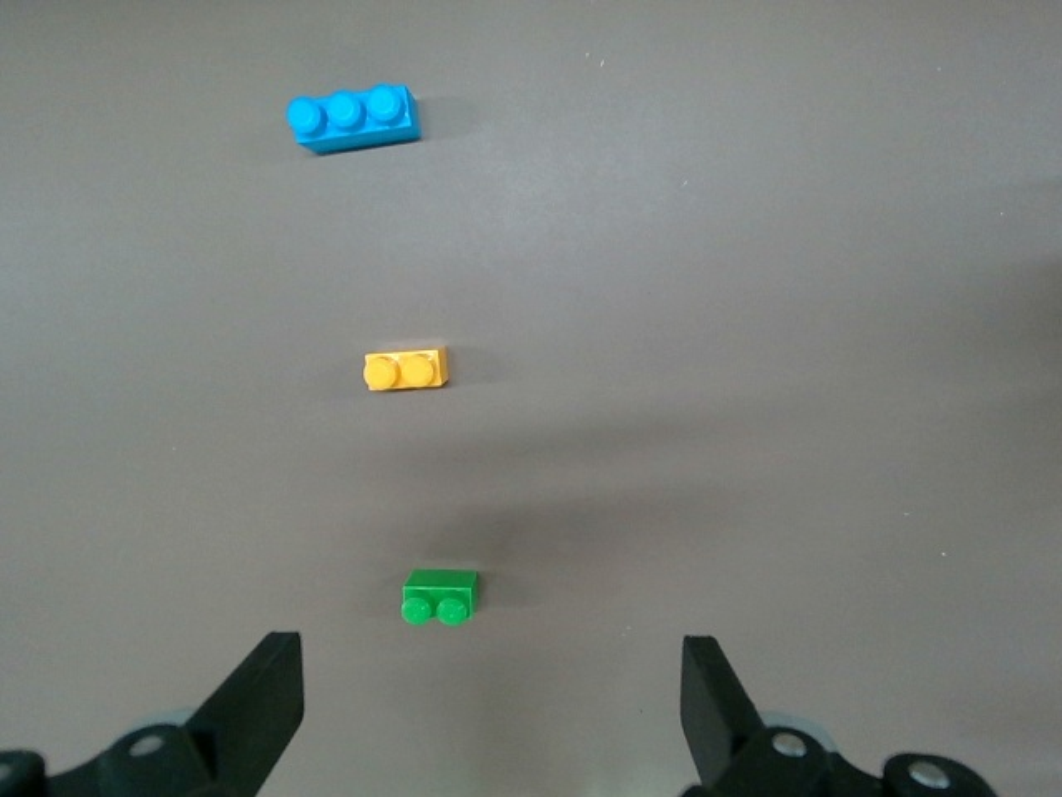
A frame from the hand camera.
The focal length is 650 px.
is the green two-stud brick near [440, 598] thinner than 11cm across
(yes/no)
Yes
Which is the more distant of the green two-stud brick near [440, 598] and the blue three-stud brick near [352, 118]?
green two-stud brick
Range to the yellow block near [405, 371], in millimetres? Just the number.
535
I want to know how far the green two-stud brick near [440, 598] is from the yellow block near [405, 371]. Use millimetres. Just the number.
207
